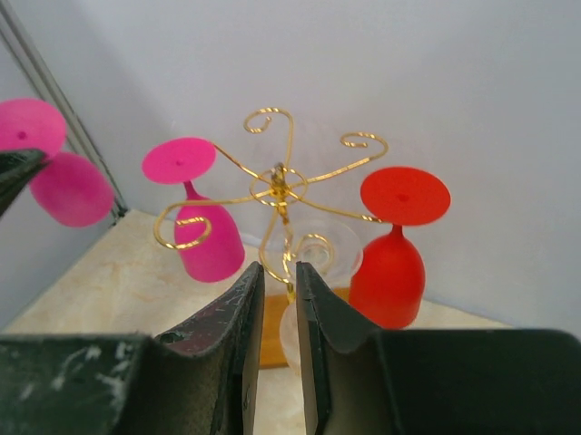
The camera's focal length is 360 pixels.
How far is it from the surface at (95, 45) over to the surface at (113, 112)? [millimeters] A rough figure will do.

The surface at (113, 112) lies at a distance from the surface at (95, 45) of about 125 mm.

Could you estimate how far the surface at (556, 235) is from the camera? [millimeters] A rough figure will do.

From the lens, the surface at (556, 235) is about 436 mm away.

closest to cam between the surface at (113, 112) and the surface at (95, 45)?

The surface at (113, 112) and the surface at (95, 45) differ in depth, and the closer of them is the surface at (95, 45).

